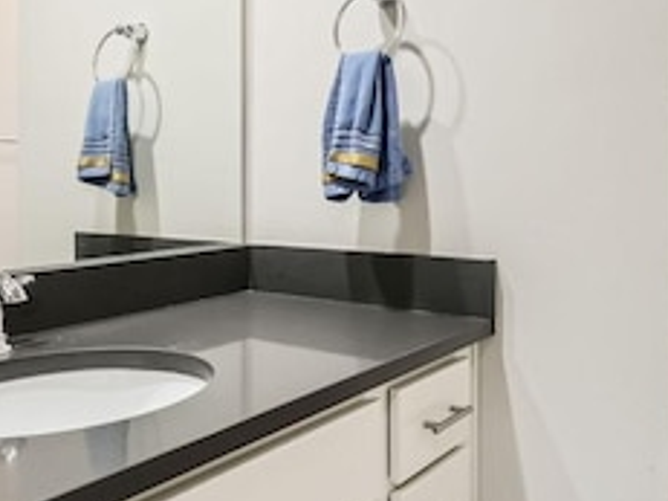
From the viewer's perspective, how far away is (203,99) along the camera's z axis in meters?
1.65

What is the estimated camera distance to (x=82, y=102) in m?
1.47

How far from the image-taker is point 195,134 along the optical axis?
1.65m

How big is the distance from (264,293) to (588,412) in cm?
67

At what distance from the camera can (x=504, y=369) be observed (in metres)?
1.44

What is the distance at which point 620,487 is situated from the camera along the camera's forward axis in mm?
1361

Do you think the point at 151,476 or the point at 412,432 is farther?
the point at 412,432

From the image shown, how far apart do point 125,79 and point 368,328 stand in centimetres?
72

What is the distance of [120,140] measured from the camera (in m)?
1.53

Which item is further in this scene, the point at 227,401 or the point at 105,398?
the point at 105,398

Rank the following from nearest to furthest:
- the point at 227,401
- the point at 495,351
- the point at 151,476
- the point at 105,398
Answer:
1. the point at 151,476
2. the point at 227,401
3. the point at 105,398
4. the point at 495,351

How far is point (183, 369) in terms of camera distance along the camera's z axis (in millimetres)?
1170

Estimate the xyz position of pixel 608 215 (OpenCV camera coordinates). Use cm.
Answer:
(44, -7, 132)

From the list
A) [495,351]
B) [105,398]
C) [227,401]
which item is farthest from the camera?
[495,351]

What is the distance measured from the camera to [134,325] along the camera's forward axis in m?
1.38

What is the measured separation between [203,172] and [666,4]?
37.1 inches

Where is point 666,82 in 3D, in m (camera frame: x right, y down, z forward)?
(0.52, -0.27, 1.25)

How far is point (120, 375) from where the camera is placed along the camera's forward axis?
121cm

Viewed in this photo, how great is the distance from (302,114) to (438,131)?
12.1 inches

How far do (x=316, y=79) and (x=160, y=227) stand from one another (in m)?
0.45

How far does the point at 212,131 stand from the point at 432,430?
2.56 ft

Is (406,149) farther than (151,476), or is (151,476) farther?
(406,149)

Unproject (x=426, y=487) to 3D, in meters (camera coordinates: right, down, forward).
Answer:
(0.14, 0.36, 1.28)
